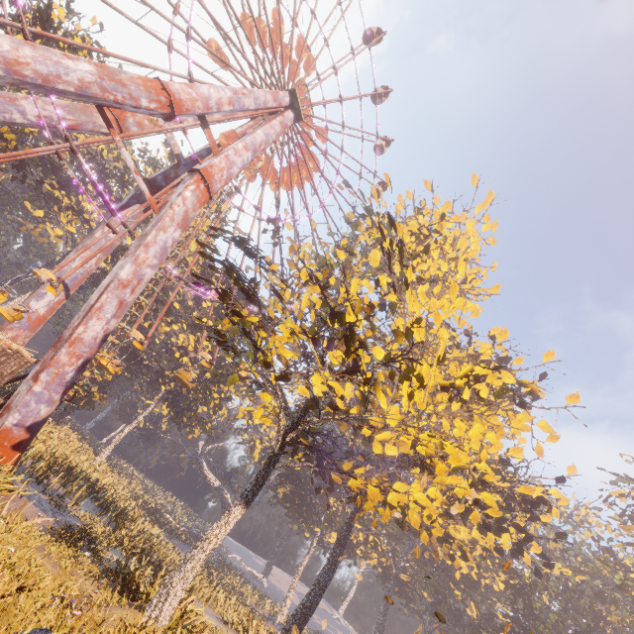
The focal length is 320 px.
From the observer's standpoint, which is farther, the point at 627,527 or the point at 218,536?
the point at 627,527

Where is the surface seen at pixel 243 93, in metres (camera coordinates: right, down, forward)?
(-4.69, -14.19, 20.14)

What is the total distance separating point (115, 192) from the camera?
51406 millimetres

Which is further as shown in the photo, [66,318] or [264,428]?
[66,318]

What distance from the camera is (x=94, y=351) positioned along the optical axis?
14.2 meters

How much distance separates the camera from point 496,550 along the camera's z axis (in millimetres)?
23406

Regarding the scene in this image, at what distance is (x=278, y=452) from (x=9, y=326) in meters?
17.4

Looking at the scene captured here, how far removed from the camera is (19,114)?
52.9ft

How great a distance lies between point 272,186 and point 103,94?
52.2 feet

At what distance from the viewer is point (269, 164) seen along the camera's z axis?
25.2 metres

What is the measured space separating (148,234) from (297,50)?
70.1 feet

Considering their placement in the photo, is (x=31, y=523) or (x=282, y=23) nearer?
(x=31, y=523)

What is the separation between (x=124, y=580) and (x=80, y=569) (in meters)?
2.67

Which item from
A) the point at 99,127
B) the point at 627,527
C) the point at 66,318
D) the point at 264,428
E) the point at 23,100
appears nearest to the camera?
the point at 23,100

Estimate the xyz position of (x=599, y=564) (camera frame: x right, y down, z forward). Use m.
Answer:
(29.47, 25.75, 33.03)

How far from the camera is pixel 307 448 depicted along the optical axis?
573 inches

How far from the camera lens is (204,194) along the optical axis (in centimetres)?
1822

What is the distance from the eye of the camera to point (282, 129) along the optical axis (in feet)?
78.5

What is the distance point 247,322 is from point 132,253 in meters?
9.02

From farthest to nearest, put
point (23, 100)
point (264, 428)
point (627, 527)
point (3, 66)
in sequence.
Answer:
1. point (264, 428)
2. point (627, 527)
3. point (23, 100)
4. point (3, 66)

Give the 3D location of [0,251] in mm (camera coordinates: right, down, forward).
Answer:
(-57660, -12001, 57750)

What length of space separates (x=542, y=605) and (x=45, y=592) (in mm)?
45696

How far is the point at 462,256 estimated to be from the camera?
13727 millimetres
